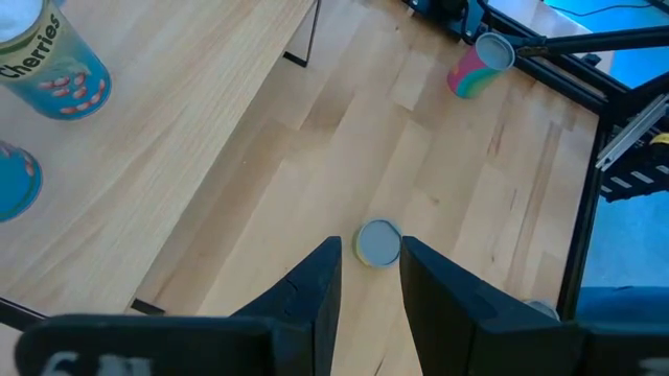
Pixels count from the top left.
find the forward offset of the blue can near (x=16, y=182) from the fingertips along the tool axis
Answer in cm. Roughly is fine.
14 cm
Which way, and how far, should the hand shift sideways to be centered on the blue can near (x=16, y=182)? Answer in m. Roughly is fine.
left by 0.25 m
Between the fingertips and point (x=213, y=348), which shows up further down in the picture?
point (x=213, y=348)
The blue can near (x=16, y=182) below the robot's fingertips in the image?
no
